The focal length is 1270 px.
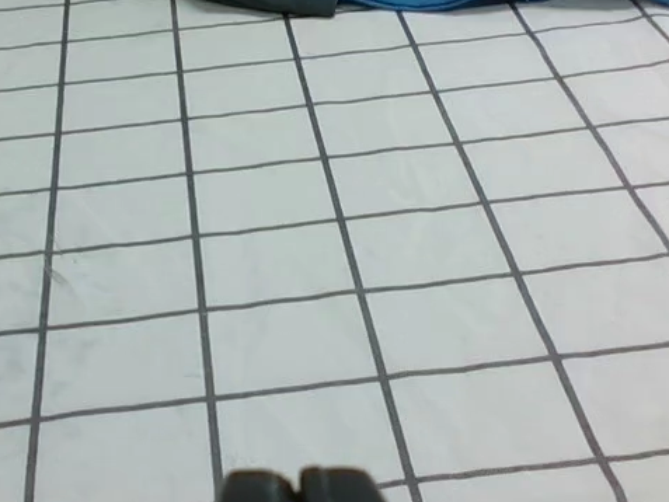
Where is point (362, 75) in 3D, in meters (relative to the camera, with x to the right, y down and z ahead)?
(0.012, -0.073, 0.529)

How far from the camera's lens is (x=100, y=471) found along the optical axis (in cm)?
32.8

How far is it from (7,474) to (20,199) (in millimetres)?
149

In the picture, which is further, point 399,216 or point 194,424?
point 399,216

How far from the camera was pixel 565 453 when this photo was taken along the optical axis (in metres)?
0.345

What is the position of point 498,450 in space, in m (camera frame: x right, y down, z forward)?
(0.043, 0.053, 0.346)

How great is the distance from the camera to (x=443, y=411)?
35.8 centimetres

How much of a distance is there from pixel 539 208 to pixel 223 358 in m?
0.134

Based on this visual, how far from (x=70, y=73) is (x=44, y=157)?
0.070 m

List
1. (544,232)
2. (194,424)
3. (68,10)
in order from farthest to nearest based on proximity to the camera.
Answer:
(68,10) > (544,232) > (194,424)

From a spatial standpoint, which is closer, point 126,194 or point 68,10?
point 126,194

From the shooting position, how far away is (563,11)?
574 millimetres

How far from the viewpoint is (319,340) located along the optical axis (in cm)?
38.3

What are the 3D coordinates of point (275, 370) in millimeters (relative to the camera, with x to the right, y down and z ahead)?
(-17, 35, 368)

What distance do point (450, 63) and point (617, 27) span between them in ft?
0.264

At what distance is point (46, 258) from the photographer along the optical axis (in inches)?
16.45

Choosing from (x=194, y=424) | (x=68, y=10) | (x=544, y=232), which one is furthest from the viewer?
(x=68, y=10)

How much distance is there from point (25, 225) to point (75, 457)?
0.128 metres

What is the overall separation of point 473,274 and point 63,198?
0.149 m

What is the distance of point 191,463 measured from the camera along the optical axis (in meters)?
0.331

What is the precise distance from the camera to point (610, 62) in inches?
21.02

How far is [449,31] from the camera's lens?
0.558 m
